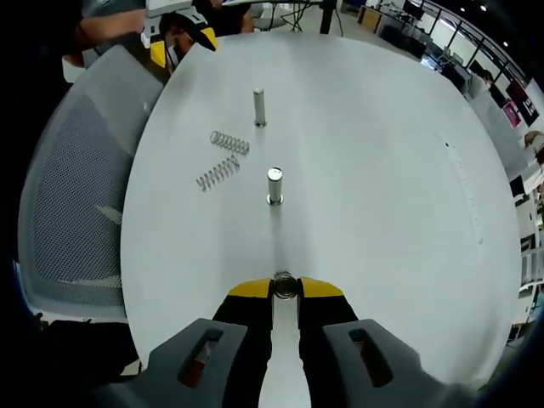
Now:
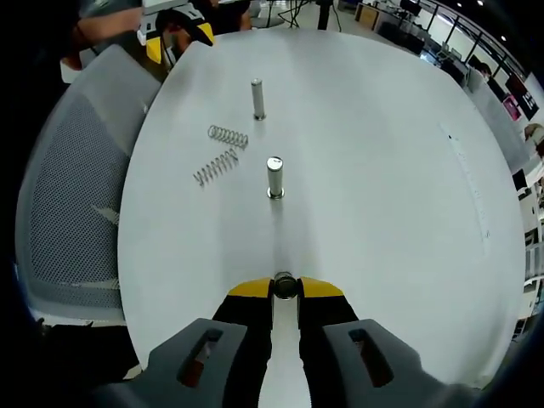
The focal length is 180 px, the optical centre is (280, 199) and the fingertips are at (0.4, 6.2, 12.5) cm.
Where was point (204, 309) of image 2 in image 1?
[204, 309]
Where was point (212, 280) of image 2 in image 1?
[212, 280]
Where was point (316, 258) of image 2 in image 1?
[313, 261]
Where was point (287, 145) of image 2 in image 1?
[287, 153]
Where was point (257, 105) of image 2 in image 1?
[258, 113]
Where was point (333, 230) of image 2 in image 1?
[329, 235]
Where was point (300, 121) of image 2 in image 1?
[300, 129]
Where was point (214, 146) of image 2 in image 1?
[216, 152]
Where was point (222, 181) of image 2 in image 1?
[223, 186]
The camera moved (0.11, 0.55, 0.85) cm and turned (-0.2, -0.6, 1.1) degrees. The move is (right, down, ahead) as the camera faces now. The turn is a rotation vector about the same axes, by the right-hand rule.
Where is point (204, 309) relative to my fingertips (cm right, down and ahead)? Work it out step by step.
Match in image 1: (204, 309)
Lens distortion: too large to triangulate
Depth by eye ≈ 13.6 cm
Right of the camera ≈ -7.2 cm
Down from the camera ≈ 10.5 cm
From the fingertips = (right, down, depth) − fingertips = (-7.2, 10.5, 13.6) − (0.4, 6.2, 12.5) = (-7.6, 4.3, 1.1) cm
Between the fingers? no
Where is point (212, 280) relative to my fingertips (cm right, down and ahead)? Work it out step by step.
Match in image 1: (212, 280)
Lens distortion: too large to triangulate
Depth by eye ≈ 14.7 cm
Right of the camera ≈ -6.4 cm
Down from the camera ≈ 7.5 cm
From the fingertips = (right, down, depth) − fingertips = (-6.4, 7.5, 14.7) − (0.4, 6.2, 12.5) = (-6.8, 1.3, 2.2) cm
Between the fingers? no
